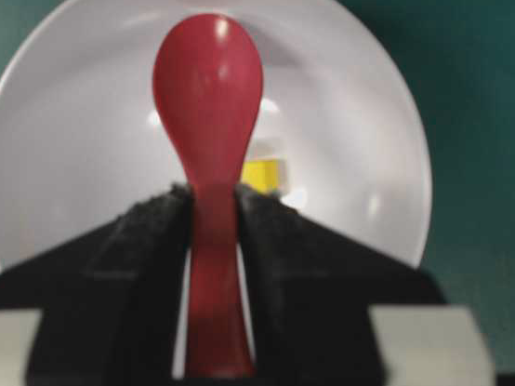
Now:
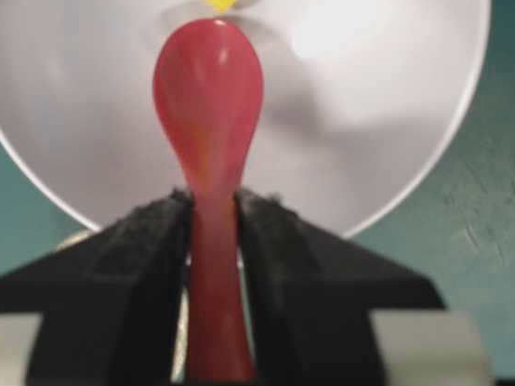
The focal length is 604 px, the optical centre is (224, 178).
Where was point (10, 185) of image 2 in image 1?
out of view
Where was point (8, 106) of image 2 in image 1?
[12, 238]
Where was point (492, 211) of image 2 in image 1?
out of view
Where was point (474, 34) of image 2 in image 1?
[421, 220]
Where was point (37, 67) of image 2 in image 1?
[43, 209]
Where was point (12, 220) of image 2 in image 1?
out of view
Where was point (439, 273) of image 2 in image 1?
out of view
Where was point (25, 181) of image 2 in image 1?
hidden
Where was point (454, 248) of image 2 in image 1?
out of view
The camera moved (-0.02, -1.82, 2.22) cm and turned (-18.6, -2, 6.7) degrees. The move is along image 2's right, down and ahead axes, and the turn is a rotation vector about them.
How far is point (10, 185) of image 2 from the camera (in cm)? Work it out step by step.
Same point in image 1: out of view, so can't triangulate
Depth ≈ 29.1 cm
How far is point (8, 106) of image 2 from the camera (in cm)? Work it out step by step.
Same point in image 1: (12, 238)
Lens distortion: small
With the camera's turn undone = (12, 238) rotated by (18.6, 2, -6.7) degrees = (30, 64)
Shift in y = 64 - 106 = -42 px
Pixels from centre = 64 - 178 = -114 px
Depth = (focal length · move down - pixels from centre · move ahead) / shift = (604 · (-1.82) - (-114) · 2.22) / (-42) = (-1099.28 - (-253.08)) / (-42) = -846.2 / (-42) = 20.1 cm
